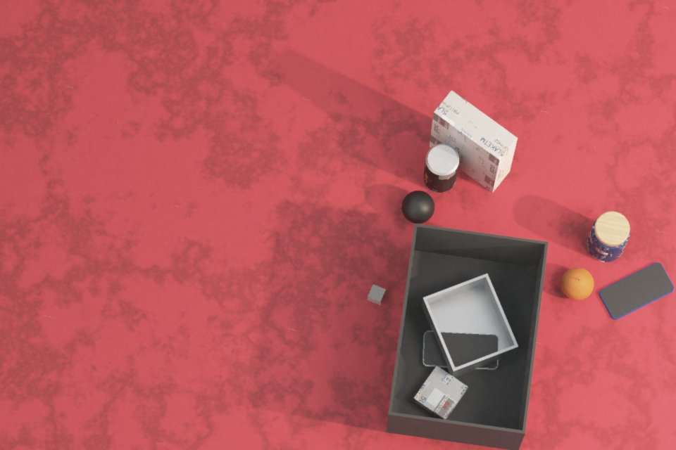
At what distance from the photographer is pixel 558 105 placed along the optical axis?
187.17 inches

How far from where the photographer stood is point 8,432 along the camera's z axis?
14.957 feet

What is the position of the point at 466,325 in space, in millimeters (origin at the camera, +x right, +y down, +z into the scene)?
(254, 200, 4616)

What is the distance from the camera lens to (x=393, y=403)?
15.006 feet

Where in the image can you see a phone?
(636,290)

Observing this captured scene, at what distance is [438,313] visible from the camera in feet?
15.167

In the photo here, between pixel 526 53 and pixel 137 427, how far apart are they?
1103 millimetres

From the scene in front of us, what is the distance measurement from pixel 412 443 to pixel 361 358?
196mm

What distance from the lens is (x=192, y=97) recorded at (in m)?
4.758

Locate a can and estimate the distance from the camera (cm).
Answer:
[441,168], 458.7 cm

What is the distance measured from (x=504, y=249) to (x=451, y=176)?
181mm

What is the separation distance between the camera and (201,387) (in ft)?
15.045

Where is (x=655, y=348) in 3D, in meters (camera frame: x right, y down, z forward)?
(0.627, 0.244, 4.609)

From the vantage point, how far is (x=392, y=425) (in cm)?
448.3

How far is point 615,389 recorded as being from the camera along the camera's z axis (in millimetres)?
4586

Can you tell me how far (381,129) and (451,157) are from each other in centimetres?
20.7
